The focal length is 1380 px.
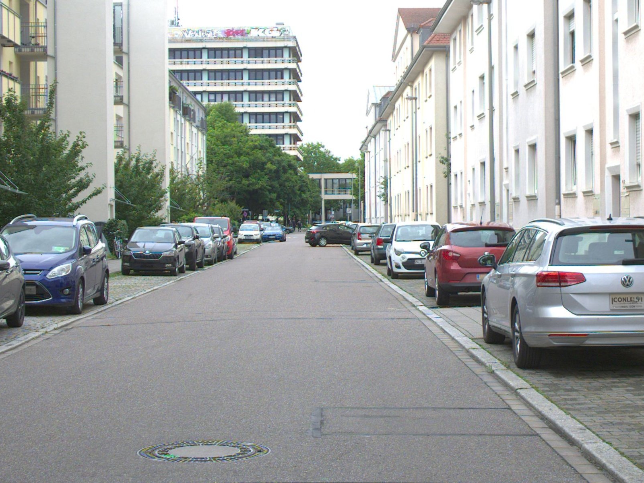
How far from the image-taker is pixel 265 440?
30.8 feet

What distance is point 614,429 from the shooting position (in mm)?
9700

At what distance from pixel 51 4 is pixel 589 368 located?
185 ft

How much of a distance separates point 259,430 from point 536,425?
2.03 meters

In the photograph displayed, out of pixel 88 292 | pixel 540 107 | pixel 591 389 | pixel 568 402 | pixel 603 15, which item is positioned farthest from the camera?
pixel 540 107

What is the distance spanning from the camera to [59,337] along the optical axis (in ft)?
59.8

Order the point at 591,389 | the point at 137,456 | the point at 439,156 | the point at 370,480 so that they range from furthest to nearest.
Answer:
the point at 439,156 → the point at 591,389 → the point at 137,456 → the point at 370,480

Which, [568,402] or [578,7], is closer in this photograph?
[568,402]

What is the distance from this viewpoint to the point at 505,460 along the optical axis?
339 inches

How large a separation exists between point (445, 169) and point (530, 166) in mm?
29810

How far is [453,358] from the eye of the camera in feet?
48.5

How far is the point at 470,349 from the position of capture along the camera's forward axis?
15.8 m

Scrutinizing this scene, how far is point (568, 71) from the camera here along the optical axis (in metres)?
35.5

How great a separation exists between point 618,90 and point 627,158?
1749 mm

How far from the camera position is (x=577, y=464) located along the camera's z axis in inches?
334

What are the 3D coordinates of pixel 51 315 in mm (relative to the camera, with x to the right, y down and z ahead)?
(-4316, 1168, 22014)

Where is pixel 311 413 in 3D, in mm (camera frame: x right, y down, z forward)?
(-77, 1302, 10495)

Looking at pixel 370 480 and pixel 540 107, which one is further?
pixel 540 107

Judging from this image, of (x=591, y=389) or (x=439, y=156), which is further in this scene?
(x=439, y=156)

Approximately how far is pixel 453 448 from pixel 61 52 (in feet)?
177

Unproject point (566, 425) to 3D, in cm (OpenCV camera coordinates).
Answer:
(175, 131, 988)

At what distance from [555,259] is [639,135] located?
1578 centimetres

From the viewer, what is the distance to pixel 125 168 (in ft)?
205
